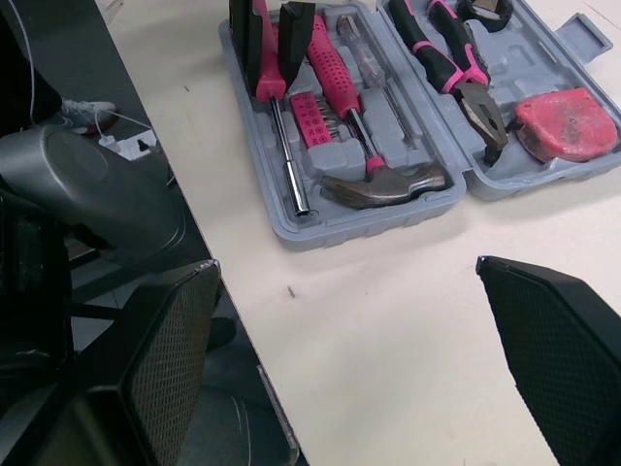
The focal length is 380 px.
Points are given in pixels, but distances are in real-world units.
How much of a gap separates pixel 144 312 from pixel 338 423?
0.15 meters

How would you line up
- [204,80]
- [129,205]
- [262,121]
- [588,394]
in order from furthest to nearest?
[129,205], [204,80], [262,121], [588,394]

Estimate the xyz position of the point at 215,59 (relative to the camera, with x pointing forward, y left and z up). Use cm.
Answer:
(30.0, 7.5, 14.0)

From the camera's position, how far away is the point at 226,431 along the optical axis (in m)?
0.31

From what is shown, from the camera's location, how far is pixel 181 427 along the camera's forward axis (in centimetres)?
7.3

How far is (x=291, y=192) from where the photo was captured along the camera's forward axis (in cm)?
23.1

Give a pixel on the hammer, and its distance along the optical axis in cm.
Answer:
(383,183), 23.2 cm

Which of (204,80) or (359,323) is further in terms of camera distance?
(204,80)

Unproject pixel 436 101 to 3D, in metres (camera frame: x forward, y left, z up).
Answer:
(0.263, -0.087, 0.094)

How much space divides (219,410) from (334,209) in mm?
197

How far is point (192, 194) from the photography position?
0.24m

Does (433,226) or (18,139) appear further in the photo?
(18,139)

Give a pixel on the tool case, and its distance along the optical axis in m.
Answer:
(291, 230), 0.221 m

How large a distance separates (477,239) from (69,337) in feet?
1.01

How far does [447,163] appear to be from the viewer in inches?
9.33

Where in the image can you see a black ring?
[476,11]

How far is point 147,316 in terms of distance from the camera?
68 millimetres

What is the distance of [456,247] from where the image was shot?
22.7cm

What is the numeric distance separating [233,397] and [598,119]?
35.0cm

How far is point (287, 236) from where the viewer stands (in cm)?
21.9
